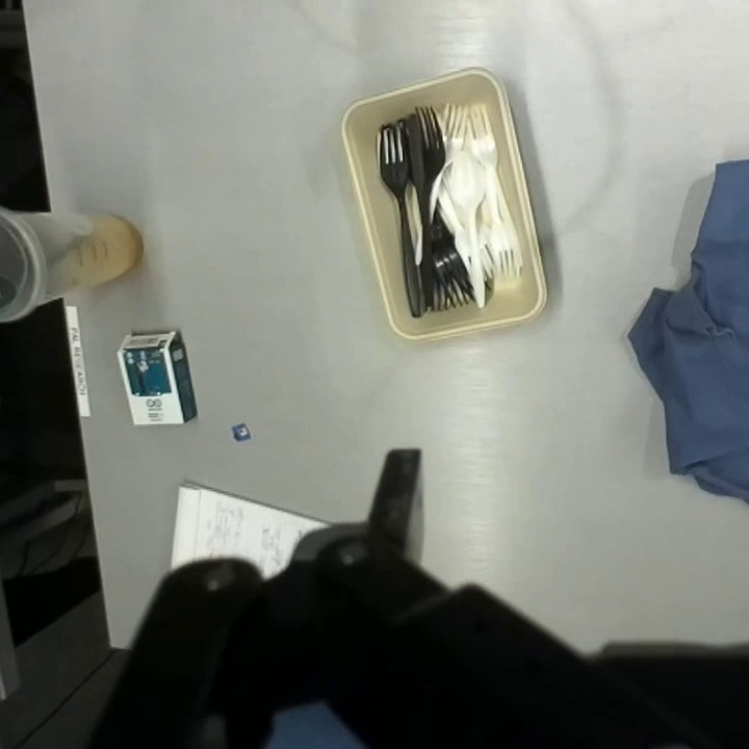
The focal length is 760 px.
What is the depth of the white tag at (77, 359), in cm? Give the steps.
Physical span: about 12.9 cm
Opposite edges: (71, 306), (84, 417)
Span in pixels = sqrt((84 - 71)^2 + (417 - 306)^2) = 112 px
Distance from the camera = focal length * physical span / span in pixels = 760 * 12.9 / 112 = 87.5 cm
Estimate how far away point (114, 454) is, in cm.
87.9
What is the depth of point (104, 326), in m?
0.83
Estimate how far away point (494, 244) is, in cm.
71.0
